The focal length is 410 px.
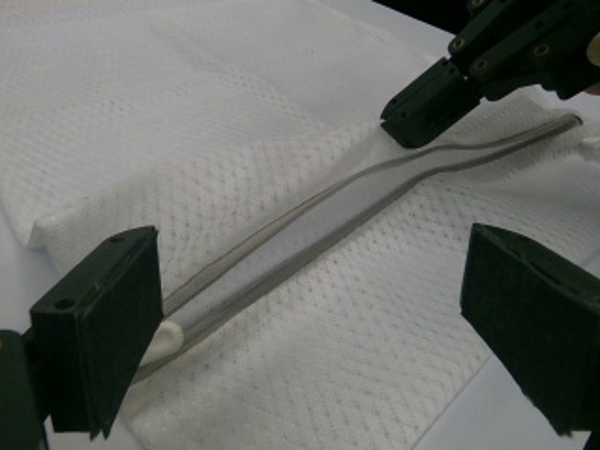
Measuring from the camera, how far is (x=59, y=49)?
12.15 inches

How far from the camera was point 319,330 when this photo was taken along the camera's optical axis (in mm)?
173

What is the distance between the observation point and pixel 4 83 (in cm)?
26.6

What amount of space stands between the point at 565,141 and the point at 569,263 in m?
0.27

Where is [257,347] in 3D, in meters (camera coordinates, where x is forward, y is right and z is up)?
(0.162, -0.017, -0.049)

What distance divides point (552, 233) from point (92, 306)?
0.25 meters

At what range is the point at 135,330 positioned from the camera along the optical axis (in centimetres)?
8.2

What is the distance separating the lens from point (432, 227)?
228mm

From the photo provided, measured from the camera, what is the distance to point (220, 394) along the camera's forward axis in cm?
14.7

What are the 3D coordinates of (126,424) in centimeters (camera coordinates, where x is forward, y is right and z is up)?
(13.6, -6.0, -6.9)

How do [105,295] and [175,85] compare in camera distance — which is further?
[175,85]

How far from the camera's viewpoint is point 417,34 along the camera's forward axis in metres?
0.45

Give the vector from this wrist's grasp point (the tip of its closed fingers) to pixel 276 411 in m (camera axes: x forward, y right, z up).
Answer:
(0.033, -0.010, -0.060)

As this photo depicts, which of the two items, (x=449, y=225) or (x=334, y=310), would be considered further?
(x=449, y=225)

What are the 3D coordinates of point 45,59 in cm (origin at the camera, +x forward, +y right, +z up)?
(29.7, -19.5, 12.7)

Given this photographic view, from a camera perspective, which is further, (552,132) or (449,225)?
(552,132)

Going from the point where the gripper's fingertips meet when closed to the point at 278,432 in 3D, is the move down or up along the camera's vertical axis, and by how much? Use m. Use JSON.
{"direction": "down", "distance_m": 0.066}

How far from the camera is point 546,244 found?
23.3 centimetres

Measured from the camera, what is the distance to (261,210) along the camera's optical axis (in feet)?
0.60

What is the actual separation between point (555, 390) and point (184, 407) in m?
0.12

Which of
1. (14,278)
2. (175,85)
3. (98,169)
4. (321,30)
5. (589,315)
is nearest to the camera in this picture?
(589,315)

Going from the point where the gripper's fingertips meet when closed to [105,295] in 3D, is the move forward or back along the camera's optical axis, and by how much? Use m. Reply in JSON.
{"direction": "back", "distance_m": 0.044}

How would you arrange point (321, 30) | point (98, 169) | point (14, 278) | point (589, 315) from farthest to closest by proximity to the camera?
point (321, 30) > point (98, 169) > point (14, 278) > point (589, 315)

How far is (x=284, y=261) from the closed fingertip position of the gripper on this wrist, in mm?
82

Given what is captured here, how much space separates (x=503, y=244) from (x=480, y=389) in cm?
10.7

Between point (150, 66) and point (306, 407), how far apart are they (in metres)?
0.28

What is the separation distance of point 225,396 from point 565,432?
10.8 cm
